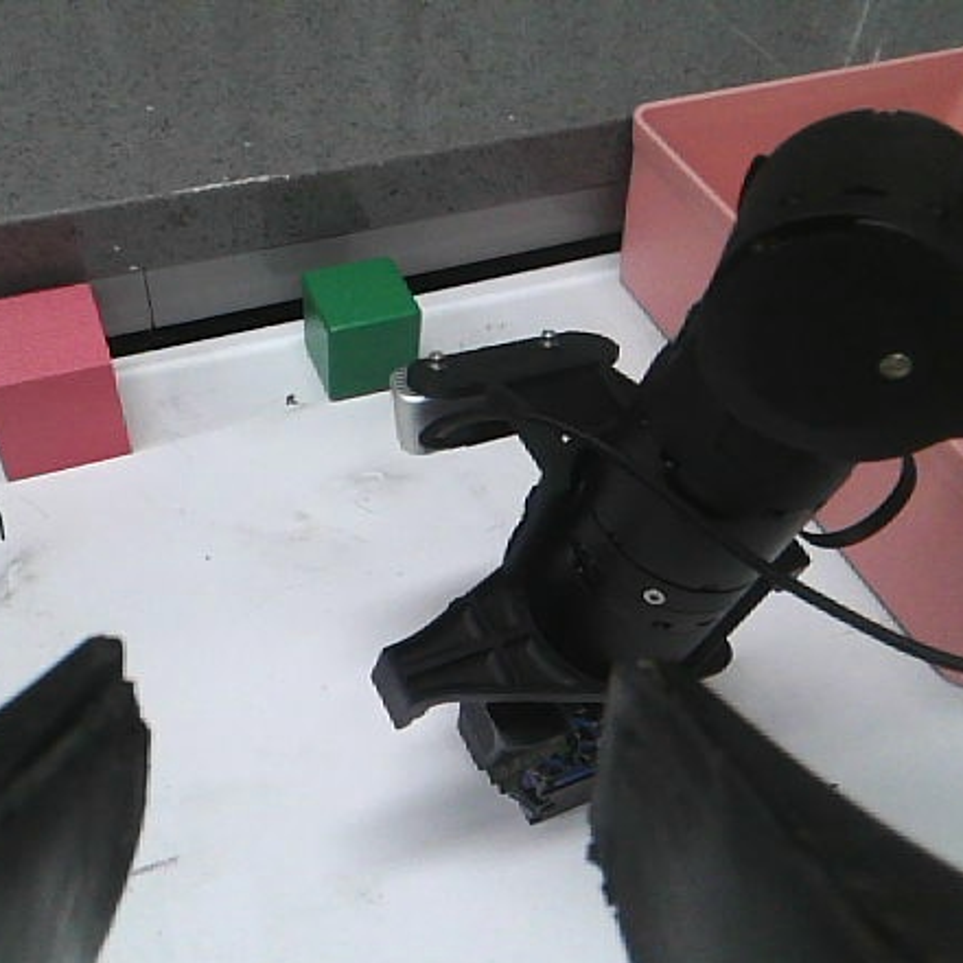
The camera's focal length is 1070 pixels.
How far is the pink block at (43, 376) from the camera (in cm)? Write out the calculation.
True size ≈ 8.3 cm
Edges: (24, 294), (64, 467)
Size in pixels = √((64 - 24)² + (467 - 294)²) = 178 px
Distance from the camera = focal length × true size / size in pixels = 1070 × 8.3 / 178 = 49.9 cm
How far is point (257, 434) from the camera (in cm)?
53.6
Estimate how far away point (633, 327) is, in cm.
59.7
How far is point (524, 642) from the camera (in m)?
0.321
